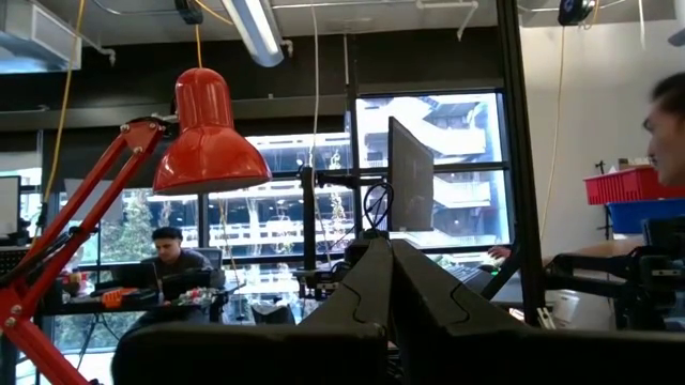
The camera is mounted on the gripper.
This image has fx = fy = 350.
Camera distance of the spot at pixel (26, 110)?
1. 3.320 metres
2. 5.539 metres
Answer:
1
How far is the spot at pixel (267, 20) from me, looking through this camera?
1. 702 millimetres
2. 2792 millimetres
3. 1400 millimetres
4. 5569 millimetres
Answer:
2
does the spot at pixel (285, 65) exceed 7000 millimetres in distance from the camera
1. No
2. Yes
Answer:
1
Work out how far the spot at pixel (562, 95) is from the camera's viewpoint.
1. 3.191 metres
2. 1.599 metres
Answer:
1
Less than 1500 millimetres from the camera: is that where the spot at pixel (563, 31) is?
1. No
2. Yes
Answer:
1
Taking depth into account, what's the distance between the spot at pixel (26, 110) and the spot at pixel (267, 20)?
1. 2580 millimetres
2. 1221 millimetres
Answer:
1
